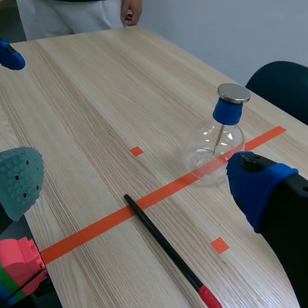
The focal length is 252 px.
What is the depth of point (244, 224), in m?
0.38
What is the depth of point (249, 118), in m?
0.58
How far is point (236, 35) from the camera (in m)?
0.84
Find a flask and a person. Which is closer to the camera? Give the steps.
Flask: at (217, 139), depth ≈ 38.0 cm
Person: at (71, 13), depth ≈ 87.5 cm
Depths: 38.0 < 87.5
Answer: flask
